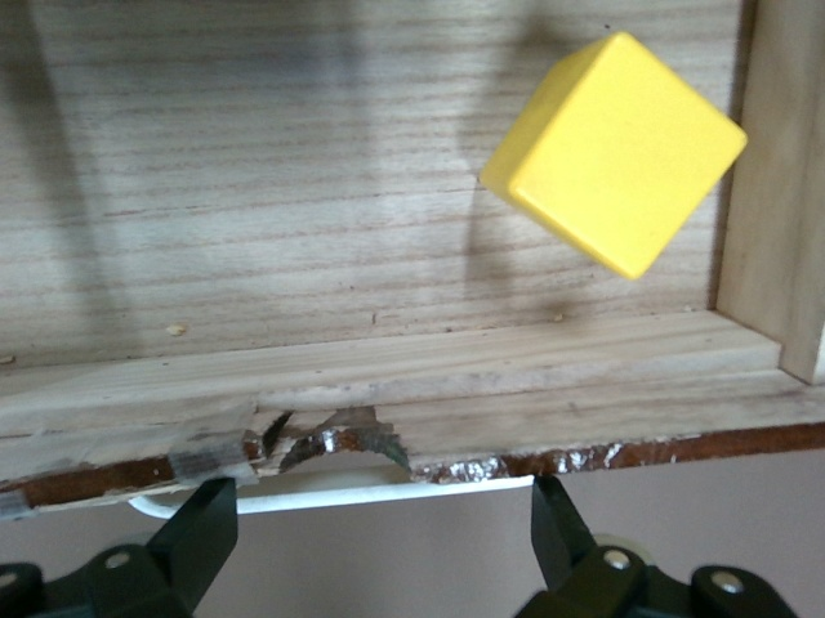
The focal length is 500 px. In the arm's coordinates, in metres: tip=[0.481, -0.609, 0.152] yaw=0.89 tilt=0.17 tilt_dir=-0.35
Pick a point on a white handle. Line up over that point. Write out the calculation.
White handle: pixel (361, 491)
Spot straight below the gripper: (385, 472)
Offset right in the picture ≈ -0.010 m
Offset up in the picture ≈ -0.007 m
Picture right, in the arm's axes = (cos(yaw), sin(yaw)) = (cos(0.89), sin(0.89)) = (0.629, 0.777)
Picture up, in the arm's axes = (-sin(yaw), cos(yaw)) = (-0.777, 0.629)
Move = offset right × picture right + offset up × picture up = -0.010 × (0.629, 0.777) + (-0.007) × (-0.777, 0.629) = (-0.001, -0.012) m
Target = tip + move = (0.481, -0.609) + (-0.001, -0.012) = (0.480, -0.621) m
Distance to move = √((-0.001)² + (-0.012)²) = 0.012 m
Already lined up (within 0.02 m)? 0.012 < 0.02, so yes
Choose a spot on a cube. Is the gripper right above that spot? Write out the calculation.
Cube: pixel (616, 152)
Spot straight below the gripper: (385, 472)
Offset right in the picture ≈ 0.066 m
Offset up in the picture ≈ 0.109 m
Picture right, in the arm's axes = (cos(yaw), sin(yaw)) = (cos(0.89), sin(0.89)) = (0.629, 0.777)
Picture up, in the arm's axes = (-sin(yaw), cos(yaw)) = (-0.777, 0.629)
Move = offset right × picture right + offset up × picture up = 0.066 × (0.629, 0.777) + 0.109 × (-0.777, 0.629) = (-0.043, 0.120) m
Target = tip + move = (0.481, -0.609) + (-0.043, 0.120) = (0.438, -0.489) m
Distance to move = √((-0.043)² + 0.120²) = 0.127 m
Lined up (within 0.02 m)? 0.127 ≥ 0.02, so no
